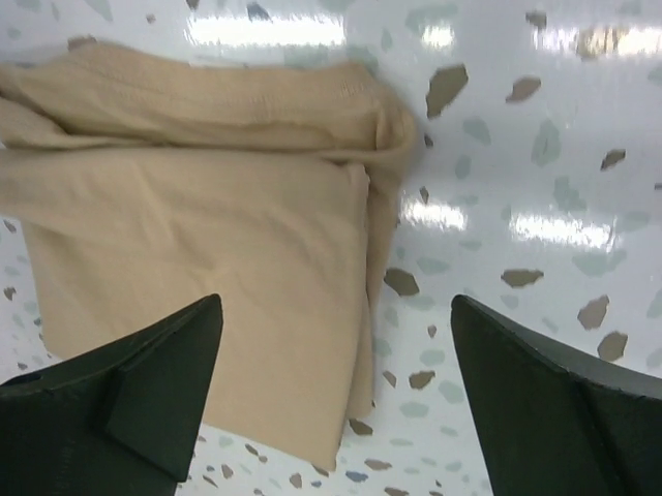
Of point (172, 431) and point (234, 472), which is a longer way from the camera? Answer: point (234, 472)
Of point (51, 44) and point (570, 369), which is a longer way from the camera? Answer: point (51, 44)
From where this photo was taken, how far away is point (63, 328)? Answer: 290 mm
If I'm looking through this camera, how far away is point (130, 306)? Answer: 271 mm
